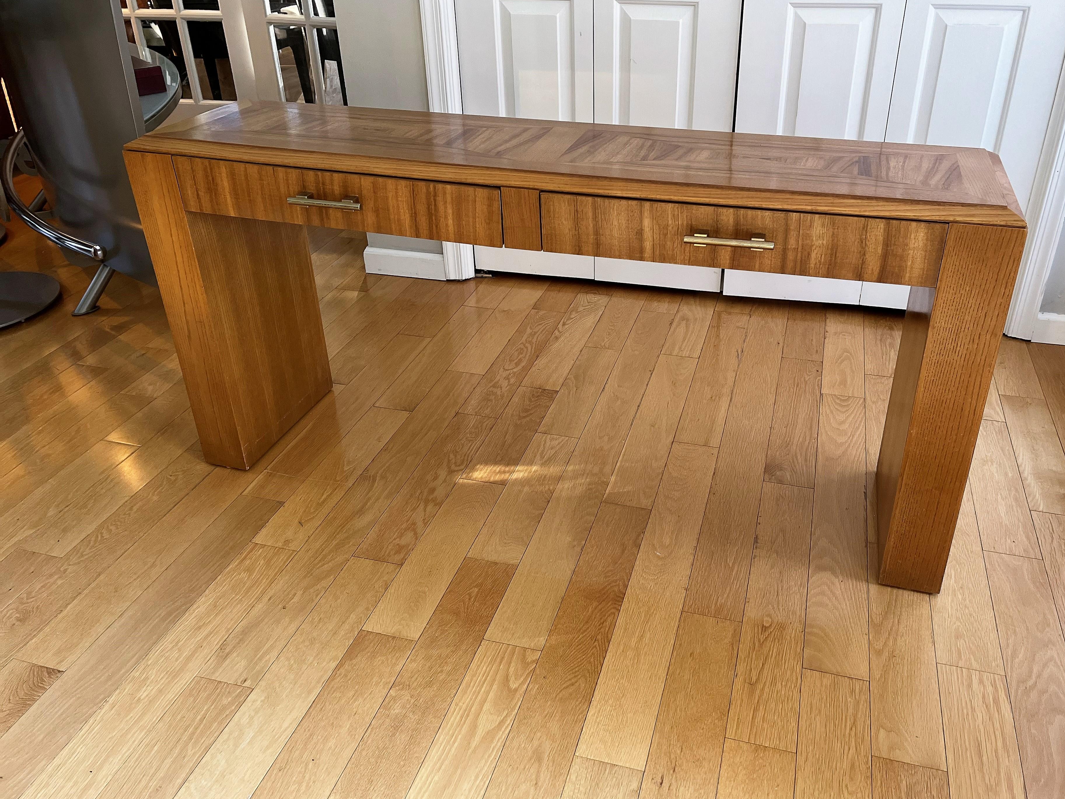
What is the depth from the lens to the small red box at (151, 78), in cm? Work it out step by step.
Edges: (136, 56), (144, 96)
Real span across the line of sight ~ 12.3 cm
Apparent span = sqrt((144 - 136)**2 + (96 - 56)**2) = 41 px
Focal length ~ 840 px
Depth = focal length * real span / apparent span = 840 * 12.3 / 41 = 252.0 cm
